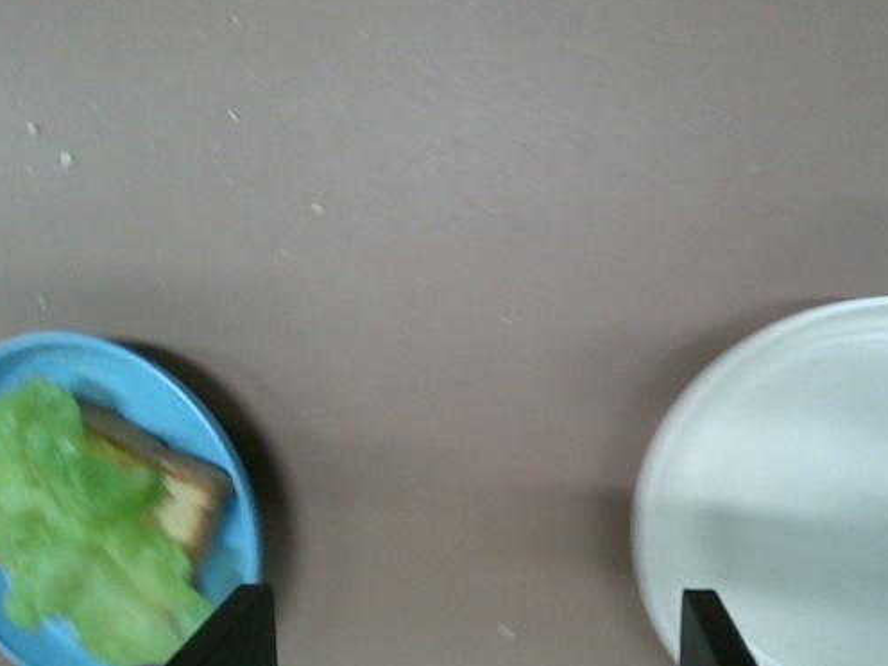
What's the fingertip-to-target distance if the target is the lettuce @ x=58, y=505? Reply in plain English.

It measures 28.1 cm.

